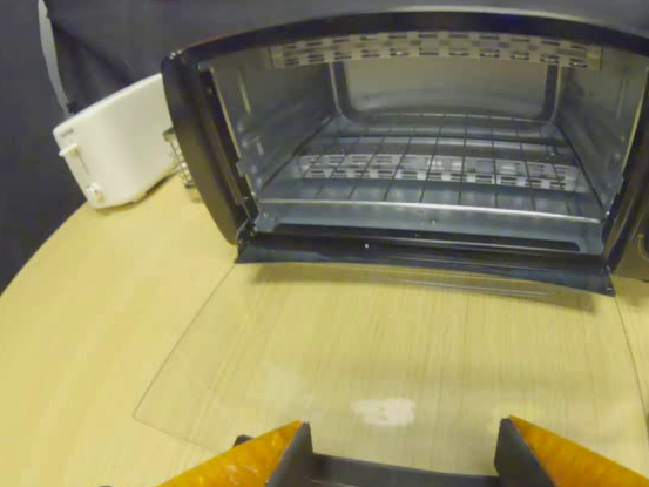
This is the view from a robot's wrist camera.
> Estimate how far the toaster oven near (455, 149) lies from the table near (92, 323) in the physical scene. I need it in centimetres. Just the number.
40.4
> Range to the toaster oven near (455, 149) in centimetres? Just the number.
32.8
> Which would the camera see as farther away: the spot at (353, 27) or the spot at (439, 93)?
spot at (439, 93)
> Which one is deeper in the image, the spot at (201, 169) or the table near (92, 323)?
table near (92, 323)
